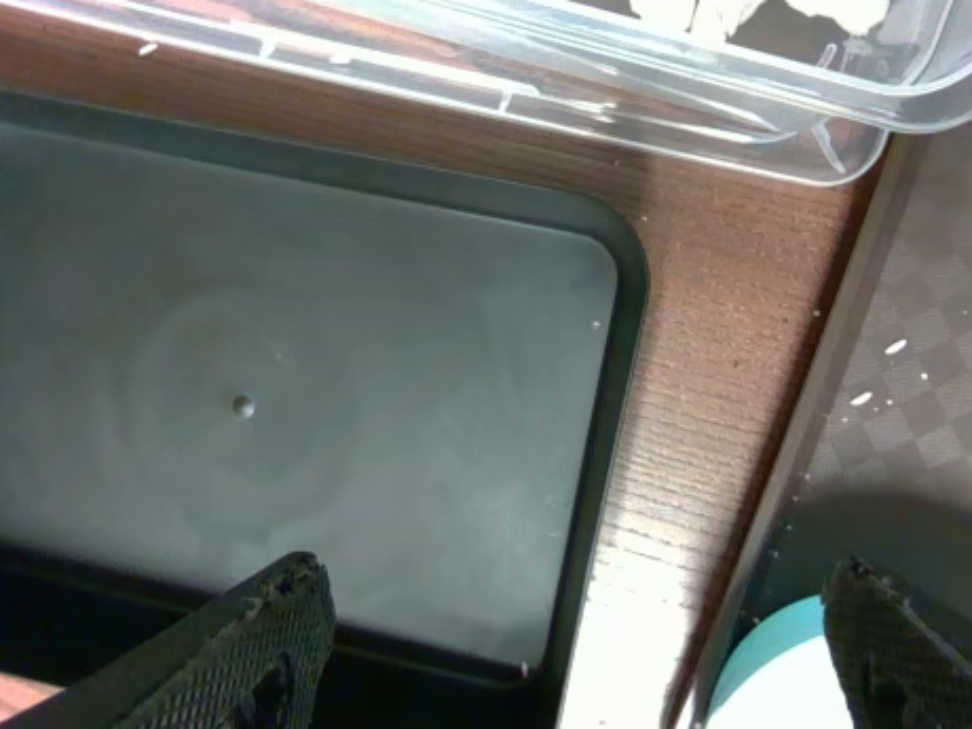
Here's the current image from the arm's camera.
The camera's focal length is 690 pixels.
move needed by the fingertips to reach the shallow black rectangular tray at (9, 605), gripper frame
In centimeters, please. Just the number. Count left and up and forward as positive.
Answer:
+21.1, -12.5, +11.4
